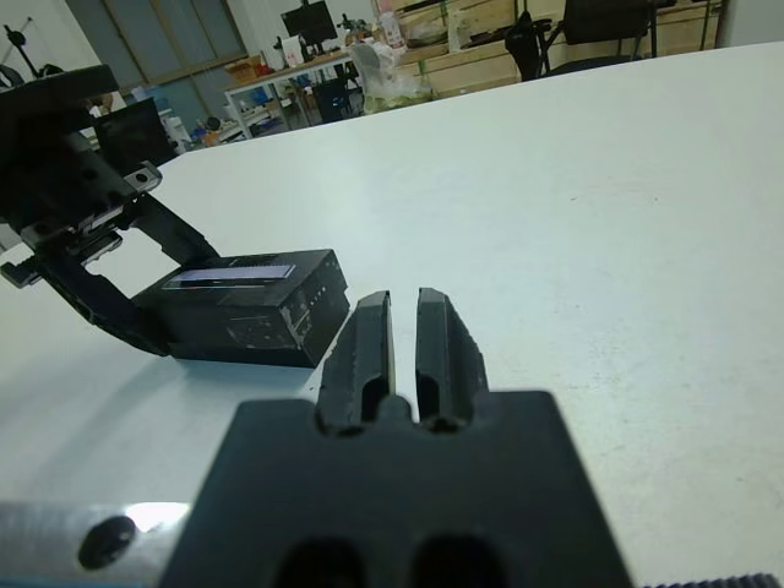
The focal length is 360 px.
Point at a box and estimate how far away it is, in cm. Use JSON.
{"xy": [273, 309], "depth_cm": 16.8}
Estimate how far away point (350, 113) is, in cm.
364.1
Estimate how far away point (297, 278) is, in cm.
18.3
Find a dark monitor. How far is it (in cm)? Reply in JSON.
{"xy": [309, 21], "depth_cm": 321.6}
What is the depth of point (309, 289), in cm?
18.5
